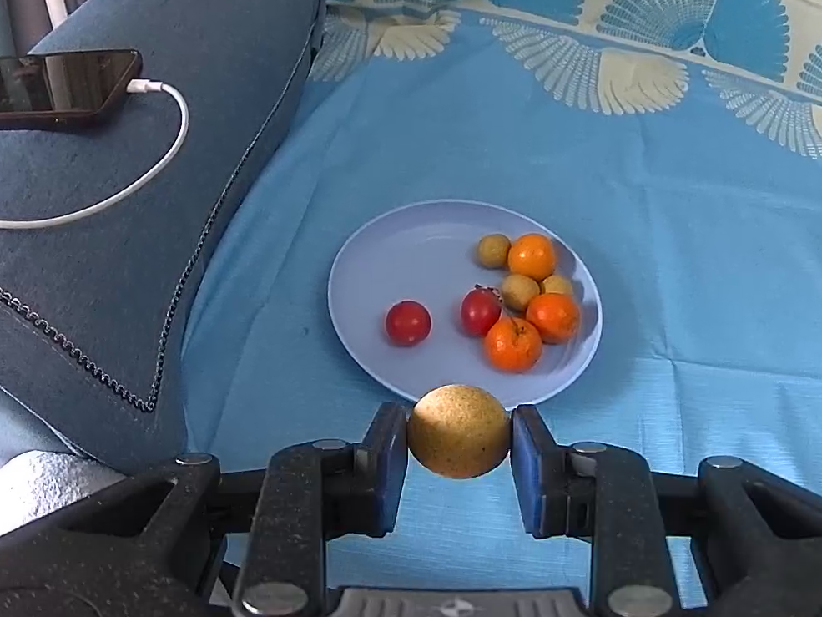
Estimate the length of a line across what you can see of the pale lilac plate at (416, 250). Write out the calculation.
Physical size ≈ 19.7 cm
Edges: (328, 292), (601, 313)
Size in the image = √((601 - 328)² + (313 - 292)²) = 274 px
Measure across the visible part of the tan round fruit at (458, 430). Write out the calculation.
Physical size ≈ 2.1 cm
Edges: (458, 385), (458, 478)
Size in the image = 478 - 385 = 93 px
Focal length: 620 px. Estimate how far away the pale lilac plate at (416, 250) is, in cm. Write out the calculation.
Depth = focal length × physical size / size in the image = 620 × 19.7 / 274 = 44.6 cm
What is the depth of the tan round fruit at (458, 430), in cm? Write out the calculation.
Depth = focal length × physical size / size in the image = 620 × 2.1 / 93 = 14.0 cm
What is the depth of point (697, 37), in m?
0.737
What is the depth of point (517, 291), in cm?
45.1
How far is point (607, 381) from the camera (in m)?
0.430
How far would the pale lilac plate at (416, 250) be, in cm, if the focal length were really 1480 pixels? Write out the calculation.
Depth = focal length × physical size / size in the image = 1480 × 19.7 / 274 = 106.4 cm
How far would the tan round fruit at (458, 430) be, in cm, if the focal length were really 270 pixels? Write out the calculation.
Depth = focal length × physical size / size in the image = 270 × 2.1 / 93 = 6.1 cm
